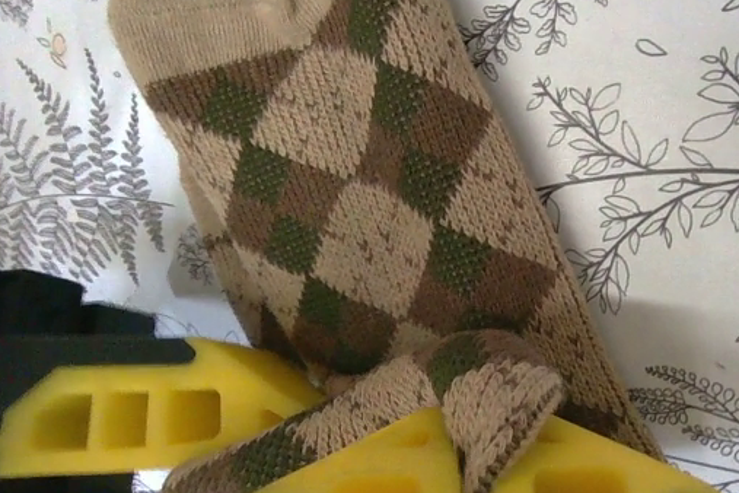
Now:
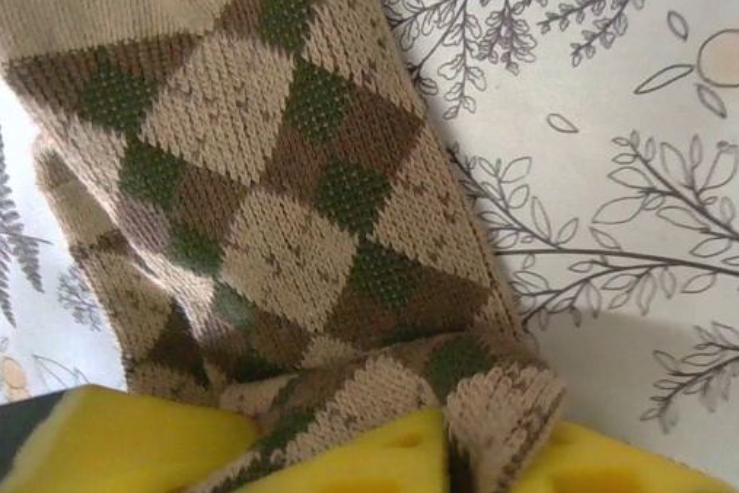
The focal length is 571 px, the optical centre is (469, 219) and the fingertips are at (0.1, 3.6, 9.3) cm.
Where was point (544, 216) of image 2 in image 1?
[634, 139]
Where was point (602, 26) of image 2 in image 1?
out of view
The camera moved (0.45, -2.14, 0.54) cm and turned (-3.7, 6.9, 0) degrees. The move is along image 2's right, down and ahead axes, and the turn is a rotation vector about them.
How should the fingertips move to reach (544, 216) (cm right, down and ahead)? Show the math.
In image 1: (634, 139)
Lens distortion: small
With the camera's turn undone = (634, 139) rotated by (3.7, -6.9, 0) degrees = (563, 104)
Shift in y = 104 - 216 = -112 px
Pixels from centre = 104 - 219 = -115 px
Depth = (focal length × move down - pixels from centre × move ahead) / shift = (571 × (-2.14) - (-115) × 0.54) / (-112) = (-1221.94 - (-62.1)) / (-112) = -1159.84 / (-112) = 10.4 cm
Right of the camera = (x - centre x) × depth / focal length = (544 - 469) × 10.4 / 571 = 1.4 cm
Down from the camera = (y - centre y) × depth / focal length = (216 - 219) × 10.4 / 571 = -0.1 cm
From the fingertips = (right, down, depth) - fingertips = (1.4, -0.1, 10.4) - (0.1, 3.6, 9.3) = (1.3, -3.7, 1.1) cm
Between the fingers? no
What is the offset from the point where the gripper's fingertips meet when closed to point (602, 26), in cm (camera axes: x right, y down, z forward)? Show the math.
In image 1: out of view, so can't triangulate
Depth ≈ 9.3 cm
Right of the camera = (x - centre x) × depth / focal length = (602 - 469) × 9.3 / 571 = 2.2 cm
Down from the camera = (y - centre y) × depth / focal length = (26 - 219) × 9.3 / 571 = -3.1 cm
From the fingertips = (right, down, depth) - fingertips = (2.2, -3.1, 9.3) - (0.1, 3.6, 9.3) = (2.1, -6.7, 0.0) cm
Between the fingers? no
